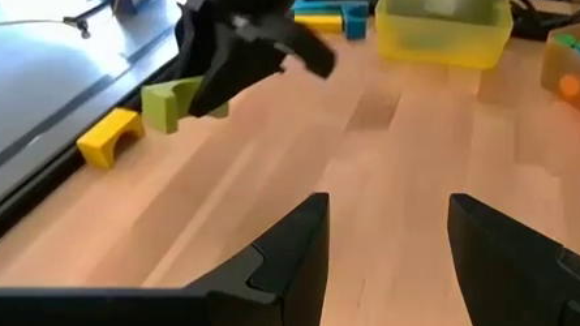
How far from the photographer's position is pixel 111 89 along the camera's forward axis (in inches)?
86.60

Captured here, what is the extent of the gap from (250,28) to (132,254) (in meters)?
0.218

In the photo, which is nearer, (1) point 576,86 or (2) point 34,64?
(1) point 576,86

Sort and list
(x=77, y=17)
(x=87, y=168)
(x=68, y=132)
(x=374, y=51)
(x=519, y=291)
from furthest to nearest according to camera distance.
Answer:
1. (x=77, y=17)
2. (x=68, y=132)
3. (x=374, y=51)
4. (x=87, y=168)
5. (x=519, y=291)

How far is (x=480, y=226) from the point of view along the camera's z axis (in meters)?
0.081

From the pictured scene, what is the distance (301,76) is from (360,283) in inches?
12.35

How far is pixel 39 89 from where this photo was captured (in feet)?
7.280

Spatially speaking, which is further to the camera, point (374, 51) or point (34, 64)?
point (34, 64)

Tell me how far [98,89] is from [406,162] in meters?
2.098

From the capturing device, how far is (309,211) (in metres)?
0.093

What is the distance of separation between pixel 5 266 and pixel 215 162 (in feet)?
0.633

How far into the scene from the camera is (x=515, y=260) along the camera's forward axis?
0.067m

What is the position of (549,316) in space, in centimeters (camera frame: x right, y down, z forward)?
(3.8, 2.2, 5.8)

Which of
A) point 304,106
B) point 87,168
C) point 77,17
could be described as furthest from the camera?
point 77,17

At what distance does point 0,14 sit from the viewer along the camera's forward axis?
2.854 meters

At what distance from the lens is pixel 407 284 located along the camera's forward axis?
1.095 ft

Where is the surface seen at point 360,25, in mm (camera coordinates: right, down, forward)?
(108, -210, 626)

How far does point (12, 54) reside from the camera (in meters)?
2.497

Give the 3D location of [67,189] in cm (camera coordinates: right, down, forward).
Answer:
(-21.5, 2.5, 43.9)

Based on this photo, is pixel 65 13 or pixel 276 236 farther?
pixel 65 13

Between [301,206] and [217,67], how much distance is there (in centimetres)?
24.1

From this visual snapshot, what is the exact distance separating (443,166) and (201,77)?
0.255m

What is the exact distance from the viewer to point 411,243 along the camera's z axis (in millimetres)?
362
